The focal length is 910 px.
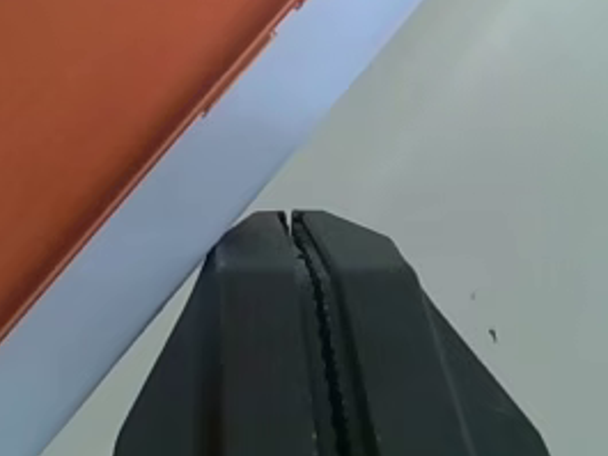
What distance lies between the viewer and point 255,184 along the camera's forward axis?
92 mm

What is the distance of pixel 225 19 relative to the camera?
0.331 ft

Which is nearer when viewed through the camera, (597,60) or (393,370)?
(393,370)

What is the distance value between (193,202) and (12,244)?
0.02m

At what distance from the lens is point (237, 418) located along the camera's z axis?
65 mm

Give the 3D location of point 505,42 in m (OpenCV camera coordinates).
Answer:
(0.033, -0.031, 0.152)

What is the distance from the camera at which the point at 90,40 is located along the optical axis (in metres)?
0.10

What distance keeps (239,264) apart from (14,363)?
0.02 metres

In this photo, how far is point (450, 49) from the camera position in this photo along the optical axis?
0.486 feet

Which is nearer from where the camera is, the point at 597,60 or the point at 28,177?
the point at 28,177

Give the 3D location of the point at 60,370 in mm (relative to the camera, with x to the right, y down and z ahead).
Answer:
(-23, 14, 86)

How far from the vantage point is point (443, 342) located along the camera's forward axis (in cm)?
7.5

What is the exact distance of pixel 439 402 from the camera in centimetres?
6.8

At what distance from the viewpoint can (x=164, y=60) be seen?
99 mm

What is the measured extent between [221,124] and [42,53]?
0.02m

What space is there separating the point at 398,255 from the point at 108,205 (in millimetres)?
30

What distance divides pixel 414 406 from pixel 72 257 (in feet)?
0.13

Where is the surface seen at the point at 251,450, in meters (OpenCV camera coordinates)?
(-0.004, 0.015, 0.063)

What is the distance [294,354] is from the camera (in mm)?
72

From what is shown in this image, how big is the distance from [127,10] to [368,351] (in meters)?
0.05

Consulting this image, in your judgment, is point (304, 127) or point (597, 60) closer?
point (304, 127)
